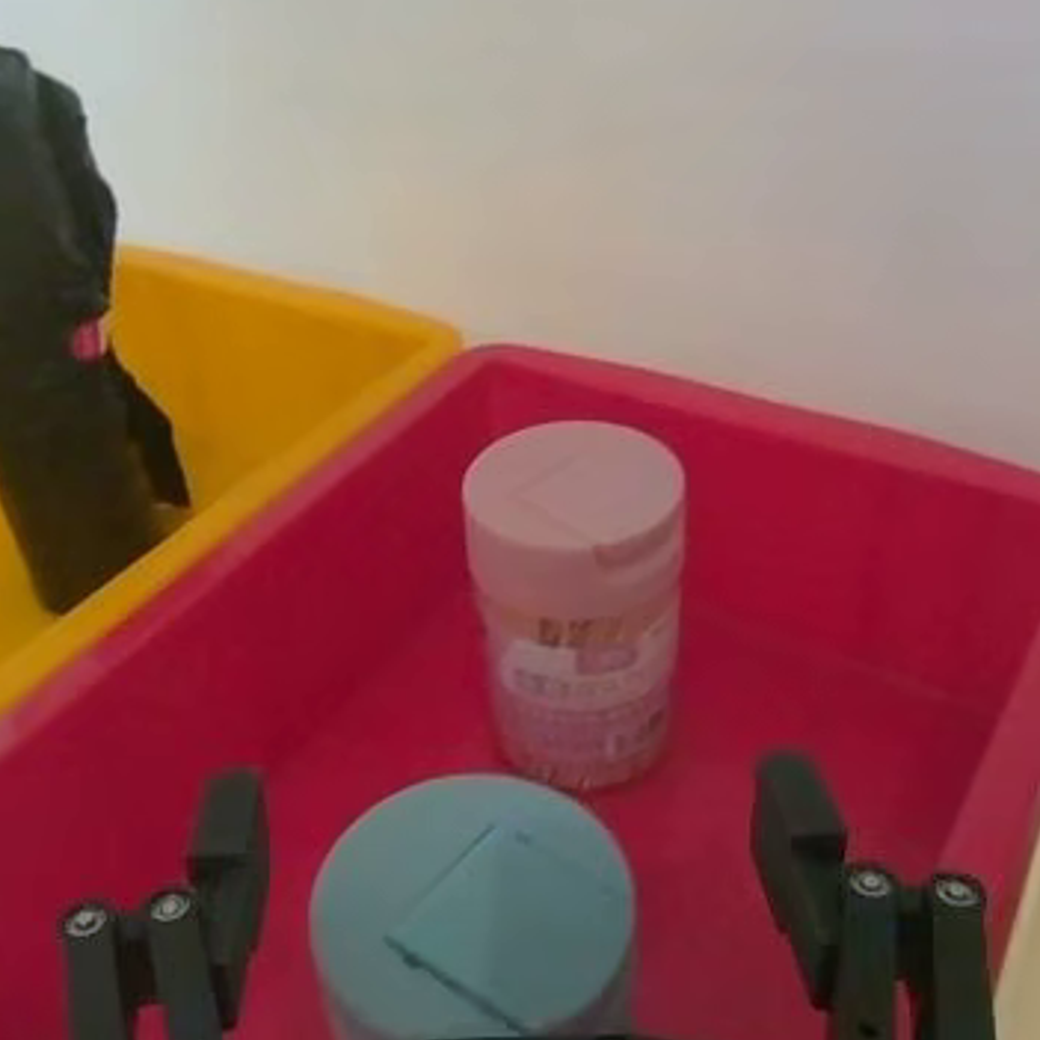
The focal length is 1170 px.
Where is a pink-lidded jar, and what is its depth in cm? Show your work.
Position in the image: (576, 588)
Edge pixels: (478, 605), (680, 605)
Apparent size = 680 - 478 = 202 px
Real size ≈ 4.5 cm
Distance from the camera = focal length * real size / apparent size = 1170 * 4.5 / 202 = 26.1 cm
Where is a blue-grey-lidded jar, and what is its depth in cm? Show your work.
Position in the image: (466, 914)
Edge pixels: (312, 926), (633, 890)
Apparent size = sqrt((633 - 312)^2 + (926 - 890)^2) = 323 px
Real size ≈ 4.8 cm
Distance from the camera = focal length * real size / apparent size = 1170 * 4.8 / 323 = 17.4 cm
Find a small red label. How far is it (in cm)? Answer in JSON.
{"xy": [84, 342], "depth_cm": 31.2}
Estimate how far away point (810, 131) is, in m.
0.34
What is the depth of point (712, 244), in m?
0.38
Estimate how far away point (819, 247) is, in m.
0.36
